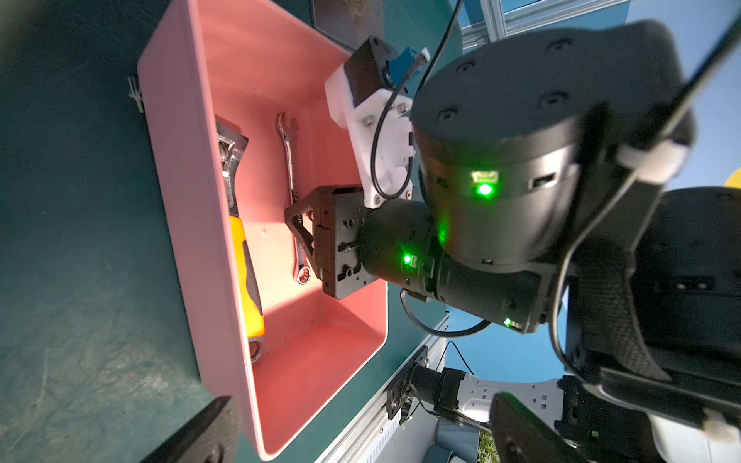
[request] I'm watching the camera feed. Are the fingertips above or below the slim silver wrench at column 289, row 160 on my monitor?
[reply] Below
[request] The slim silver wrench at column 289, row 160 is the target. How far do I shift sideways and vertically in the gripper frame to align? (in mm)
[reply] Left by 71 mm, up by 42 mm
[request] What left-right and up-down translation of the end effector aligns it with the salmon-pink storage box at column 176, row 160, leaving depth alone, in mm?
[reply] Left by 102 mm, up by 61 mm
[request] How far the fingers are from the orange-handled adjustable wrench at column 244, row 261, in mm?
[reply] About 143 mm
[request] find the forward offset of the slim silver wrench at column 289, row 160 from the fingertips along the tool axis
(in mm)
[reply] About 178 mm
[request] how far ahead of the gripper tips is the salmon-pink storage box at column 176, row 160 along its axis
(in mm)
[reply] About 79 mm
